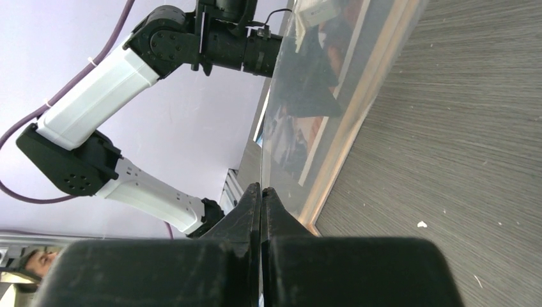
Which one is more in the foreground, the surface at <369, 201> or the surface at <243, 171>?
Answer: surface at <369, 201>
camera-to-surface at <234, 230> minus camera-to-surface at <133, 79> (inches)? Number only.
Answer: -10.1
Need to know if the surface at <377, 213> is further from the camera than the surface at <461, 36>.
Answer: Yes
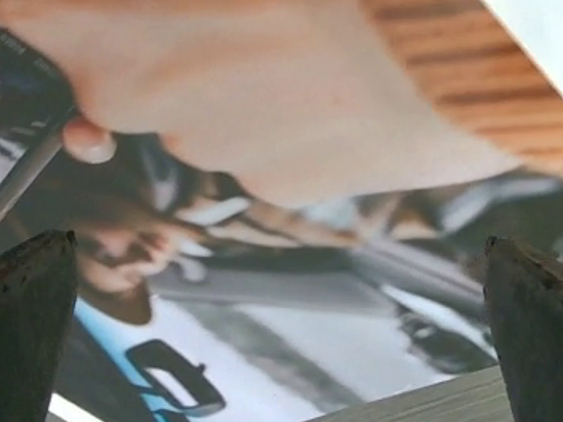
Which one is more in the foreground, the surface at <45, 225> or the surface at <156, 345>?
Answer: surface at <45, 225>
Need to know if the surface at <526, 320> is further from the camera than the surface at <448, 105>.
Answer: No
